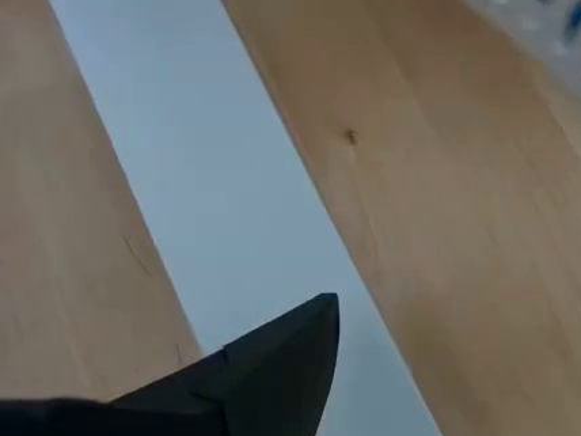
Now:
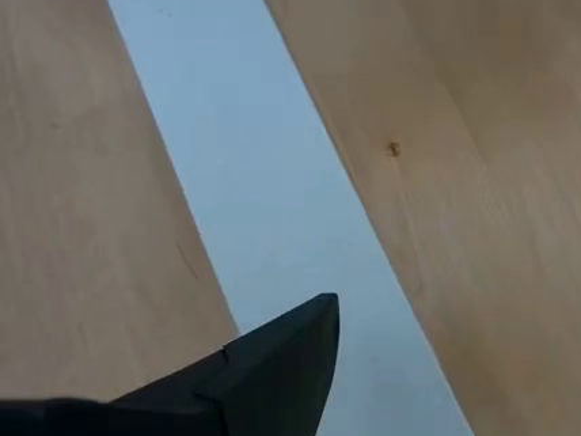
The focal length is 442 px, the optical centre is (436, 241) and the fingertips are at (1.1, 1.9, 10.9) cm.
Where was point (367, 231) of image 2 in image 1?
[323, 220]
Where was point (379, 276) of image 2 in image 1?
[336, 265]
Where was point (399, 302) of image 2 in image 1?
[358, 292]
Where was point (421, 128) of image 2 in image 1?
[378, 116]
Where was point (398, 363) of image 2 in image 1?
[359, 355]
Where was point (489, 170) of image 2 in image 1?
[449, 162]
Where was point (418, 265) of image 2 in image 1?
[378, 255]
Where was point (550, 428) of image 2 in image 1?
[517, 422]
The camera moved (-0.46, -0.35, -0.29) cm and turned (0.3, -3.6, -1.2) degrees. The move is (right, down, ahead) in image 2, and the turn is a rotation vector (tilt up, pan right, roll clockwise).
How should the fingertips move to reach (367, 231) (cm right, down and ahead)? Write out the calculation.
Same point in image 1: (323, 220)
Lens distortion: small
With the camera's turn undone = (323, 220) rotated by (-0.3, 3.6, 1.2) degrees = (353, 221)
Disparity in x = 353 - 367 = -14 px
Pixels from centre = 353 - 436 = -83 px
Depth = (focal length * move right - pixels from centre * move ahead) / disparity = (442 * (-0.46) - (-83) * (-0.29)) / (-14) = (-203.32 - 24.07) / (-14) = -227.39 / (-14) = 16.2 cm
Right of the camera = (x - centre x) * depth / focal length = (367 - 436) * 16.2 / 442 = -2.5 cm
Down from the camera = (y - centre y) * depth / focal length = (231 - 241) * 16.2 / 442 = -0.4 cm
Offset = (right, down, depth) - fingertips = (-2.5, -0.4, 16.2) - (1.1, 1.9, 10.9) = (-3.6, -2.3, 5.3) cm
Between the fingers? no
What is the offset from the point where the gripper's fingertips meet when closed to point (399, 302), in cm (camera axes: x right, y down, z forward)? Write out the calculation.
Same point in image 1: (358, 292)
Lens distortion: small
With the camera's turn undone = (358, 292) rotated by (-0.3, 3.6, 1.2) degrees = (385, 293)
Disparity in x = 385 - 399 = -14 px
Pixels from centre = 385 - 436 = -51 px
Depth = (focal length * move right - pixels from centre * move ahead) / disparity = (442 * (-0.46) - (-51) * (-0.29)) / (-14) = (-203.32 - 14.79) / (-14) = -218.11 / (-14) = 15.6 cm
Right of the camera = (x - centre x) * depth / focal length = (399 - 436) * 15.6 / 442 = -1.3 cm
Down from the camera = (y - centre y) * depth / focal length = (302 - 241) * 15.6 / 442 = 2.2 cm
Offset = (right, down, depth) - fingertips = (-1.3, 2.2, 15.6) - (1.1, 1.9, 10.9) = (-2.4, 0.3, 4.7) cm
Between the fingers? no
